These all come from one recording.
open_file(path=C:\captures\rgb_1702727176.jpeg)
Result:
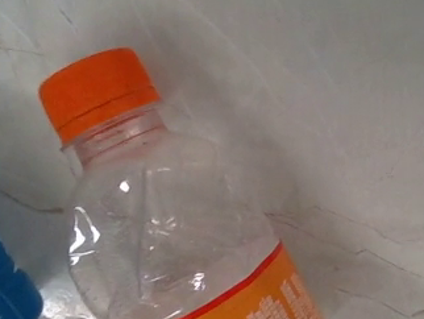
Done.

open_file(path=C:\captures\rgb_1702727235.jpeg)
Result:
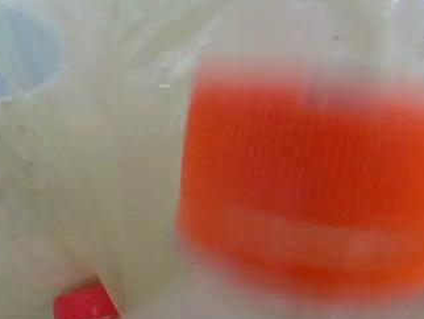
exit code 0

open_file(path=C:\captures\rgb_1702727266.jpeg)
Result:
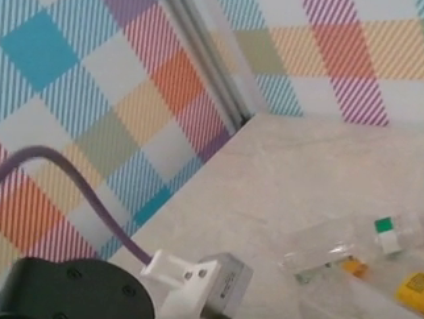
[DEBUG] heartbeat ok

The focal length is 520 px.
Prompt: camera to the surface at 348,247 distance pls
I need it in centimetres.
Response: 54.2

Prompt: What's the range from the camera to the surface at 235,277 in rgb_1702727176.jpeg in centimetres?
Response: 13.3

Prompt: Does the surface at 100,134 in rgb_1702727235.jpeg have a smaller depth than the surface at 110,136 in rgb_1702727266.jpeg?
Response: Yes.

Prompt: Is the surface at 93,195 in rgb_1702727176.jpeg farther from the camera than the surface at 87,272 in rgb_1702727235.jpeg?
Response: No.

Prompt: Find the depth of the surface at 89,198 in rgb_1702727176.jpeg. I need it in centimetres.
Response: 14.2

